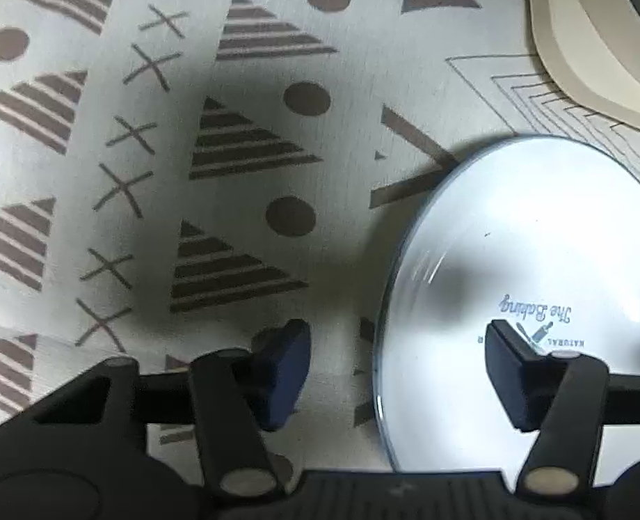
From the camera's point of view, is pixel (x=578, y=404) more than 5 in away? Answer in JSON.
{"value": false}
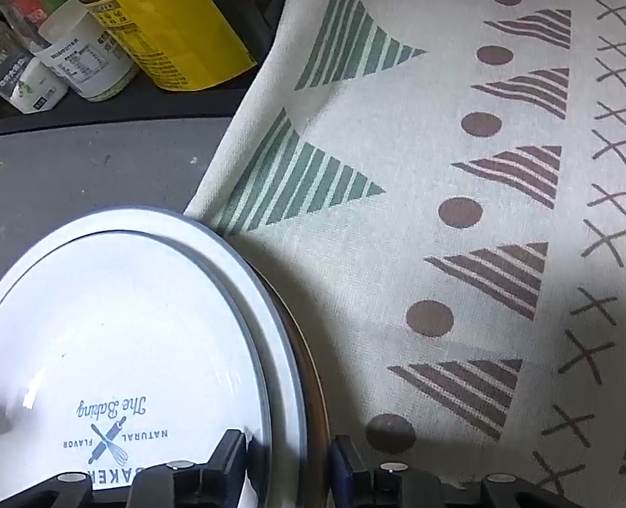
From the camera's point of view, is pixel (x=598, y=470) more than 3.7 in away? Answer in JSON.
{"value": true}
